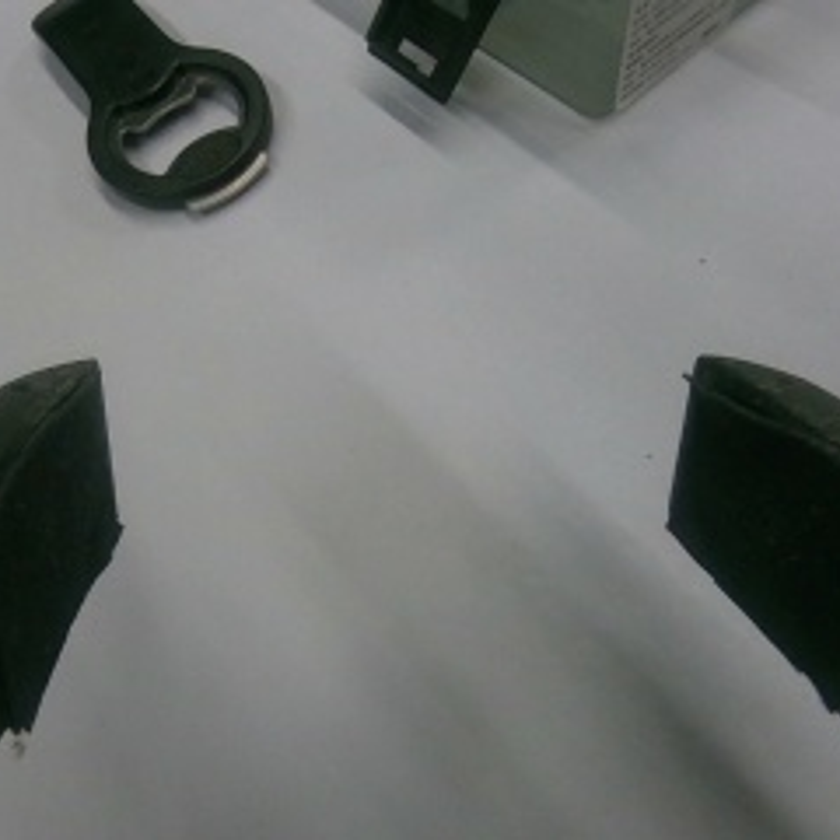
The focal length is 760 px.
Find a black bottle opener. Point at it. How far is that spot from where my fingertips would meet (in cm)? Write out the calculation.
Where the fingertips would meet: at (398, 463), depth ~ 11.2 cm
Black bottle opener: at (141, 75), depth ~ 19.0 cm
Ahead = object depth - fingertip depth = 19.0 - 11.2 = 7.8 cm
Right of the fingertips ~ -5.8 cm
Down from the fingertips ~ -9.3 cm
Total distance = sqrt(ahead**2 + right**2 + down**2) = sqrt(7.8**2 + (-5.8)**2 + (-9.3)**2) = 13.5 cm
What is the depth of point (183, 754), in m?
0.119
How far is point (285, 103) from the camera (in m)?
0.186
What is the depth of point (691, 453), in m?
0.093
